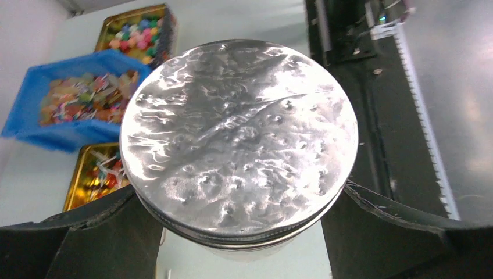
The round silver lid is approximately 3.1 inches in width.
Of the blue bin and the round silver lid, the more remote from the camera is the blue bin.
